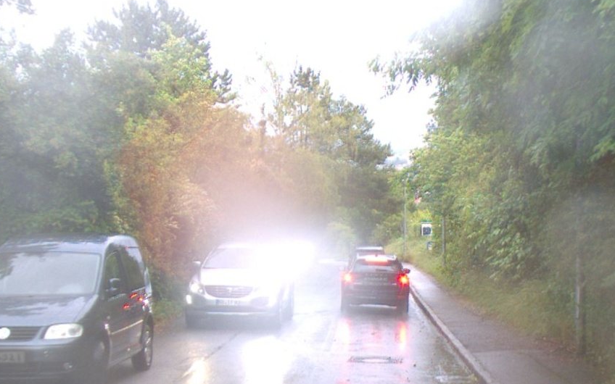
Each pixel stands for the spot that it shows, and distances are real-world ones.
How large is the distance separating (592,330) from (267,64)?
44.6 m

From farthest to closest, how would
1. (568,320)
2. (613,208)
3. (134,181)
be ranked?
(134,181)
(568,320)
(613,208)

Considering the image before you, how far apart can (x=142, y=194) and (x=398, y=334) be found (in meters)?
5.77

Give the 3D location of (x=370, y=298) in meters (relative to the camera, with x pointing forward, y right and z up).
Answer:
(28.82, 1.55, -2.51)

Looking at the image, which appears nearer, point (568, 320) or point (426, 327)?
point (568, 320)

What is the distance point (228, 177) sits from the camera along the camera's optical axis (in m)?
31.4

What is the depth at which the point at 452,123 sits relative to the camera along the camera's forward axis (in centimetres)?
1686

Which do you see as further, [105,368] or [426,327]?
[426,327]

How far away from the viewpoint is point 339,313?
28968 millimetres

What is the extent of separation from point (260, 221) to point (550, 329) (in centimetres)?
1942

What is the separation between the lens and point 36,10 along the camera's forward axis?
1865cm

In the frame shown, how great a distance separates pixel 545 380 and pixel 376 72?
4.66 m

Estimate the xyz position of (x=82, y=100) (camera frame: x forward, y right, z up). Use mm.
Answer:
(18708, -3480, 1339)

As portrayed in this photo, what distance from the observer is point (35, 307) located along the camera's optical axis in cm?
1322

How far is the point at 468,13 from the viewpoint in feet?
35.3

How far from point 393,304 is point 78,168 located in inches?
526

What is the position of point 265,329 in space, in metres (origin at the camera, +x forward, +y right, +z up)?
(23.37, -0.83, -2.61)

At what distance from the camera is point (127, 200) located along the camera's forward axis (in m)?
20.4

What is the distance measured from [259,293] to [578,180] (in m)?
10.2

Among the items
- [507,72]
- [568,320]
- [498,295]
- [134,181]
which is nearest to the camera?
[507,72]

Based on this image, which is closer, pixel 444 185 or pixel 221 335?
pixel 221 335

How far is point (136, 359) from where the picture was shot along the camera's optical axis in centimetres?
1609

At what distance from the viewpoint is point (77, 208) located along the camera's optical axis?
1820cm
